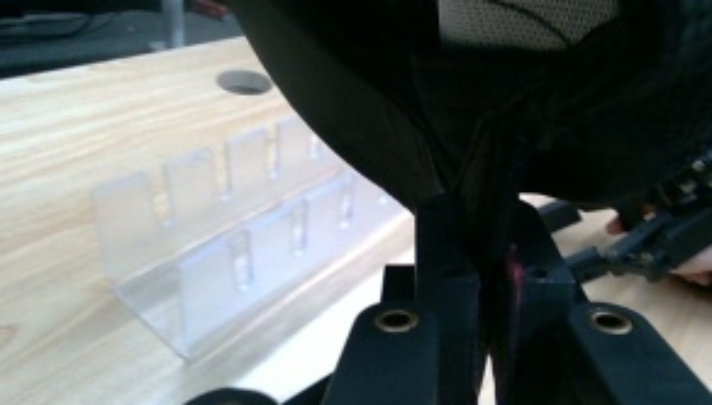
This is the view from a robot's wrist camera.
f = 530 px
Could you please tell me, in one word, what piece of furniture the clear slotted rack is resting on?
Table
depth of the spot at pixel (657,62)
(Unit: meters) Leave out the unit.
0.06
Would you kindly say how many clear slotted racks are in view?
There is one clear slotted rack.
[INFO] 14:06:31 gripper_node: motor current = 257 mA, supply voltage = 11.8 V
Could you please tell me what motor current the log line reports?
257 mA
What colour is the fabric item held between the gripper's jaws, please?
The fabric item is mostly black.
